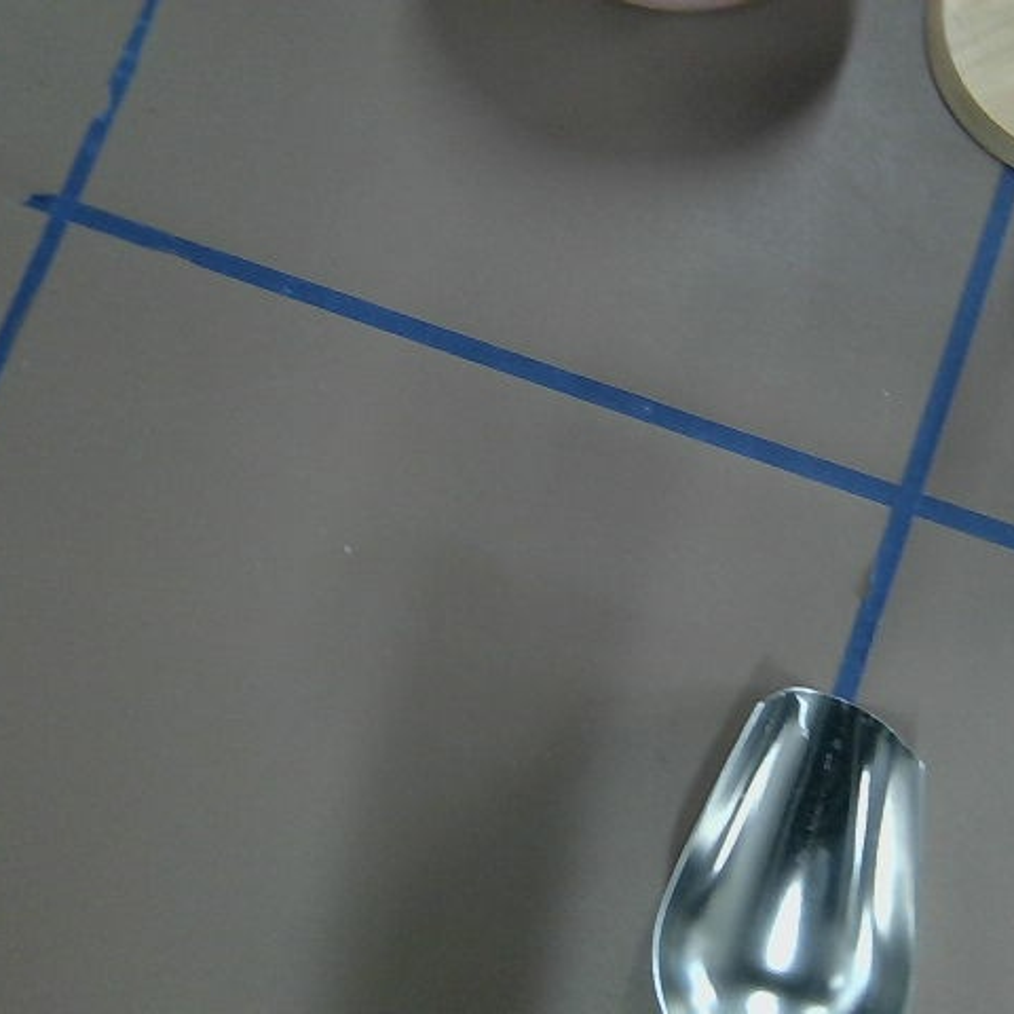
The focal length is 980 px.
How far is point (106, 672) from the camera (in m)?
0.42
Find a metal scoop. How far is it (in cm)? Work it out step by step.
Pixel: (786, 917)
Endpoints: (686, 848), (916, 861)
Size in pixels = sqrt((916 - 686)**2 + (861 - 848)**2) = 230 px
Real size ~ 9.3 cm
Depth = focal length * real size / size in pixels = 980 * 9.3 / 230 = 39.6 cm
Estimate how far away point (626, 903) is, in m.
0.40
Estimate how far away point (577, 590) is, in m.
0.42
